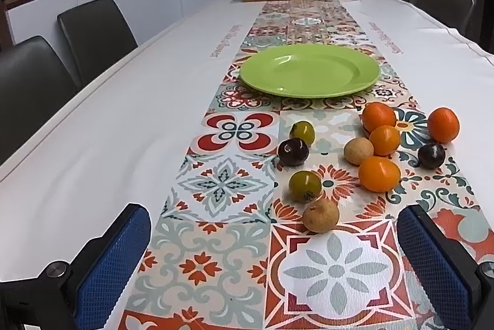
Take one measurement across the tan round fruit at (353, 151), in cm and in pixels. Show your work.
Real span ≈ 2.9 cm
Endpoints: (345, 158), (370, 141)
Span in pixels = √((370 - 345)² + (158 - 141)²) = 30 px
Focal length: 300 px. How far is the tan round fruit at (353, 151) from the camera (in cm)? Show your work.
Distance from the camera = focal length · real span / span in pixels = 300 · 2.9 / 30 = 29.0 cm
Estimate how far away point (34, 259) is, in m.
0.187
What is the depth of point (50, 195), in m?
0.262
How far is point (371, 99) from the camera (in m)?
0.399
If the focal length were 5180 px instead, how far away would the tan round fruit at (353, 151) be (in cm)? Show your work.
Distance from the camera = focal length · real span / span in pixels = 5180 · 2.9 / 30 = 500.7 cm
